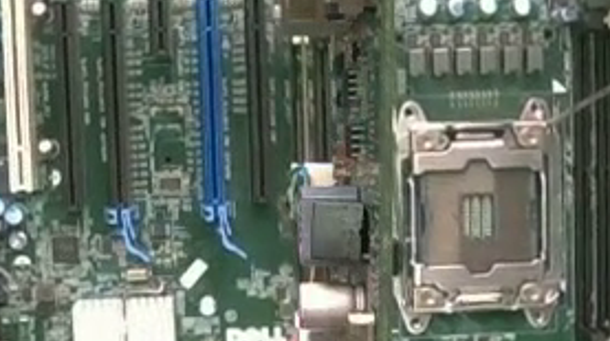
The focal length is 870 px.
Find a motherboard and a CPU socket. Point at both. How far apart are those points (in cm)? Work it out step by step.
Motherboard: at (201, 172), depth ≈ 37.9 cm
CPU socket: at (481, 194), depth ≈ 38.1 cm
Difference across the image ≈ 12.3 cm
Depth difference = 38.1 - 37.9 = 0.2 cm
Total distance = √(difference across the image² + depth difference²) = √(12.3² + 0.2²) = 12.3 cm
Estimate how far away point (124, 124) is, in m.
0.38
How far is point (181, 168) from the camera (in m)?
0.38
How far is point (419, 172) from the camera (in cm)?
37.7
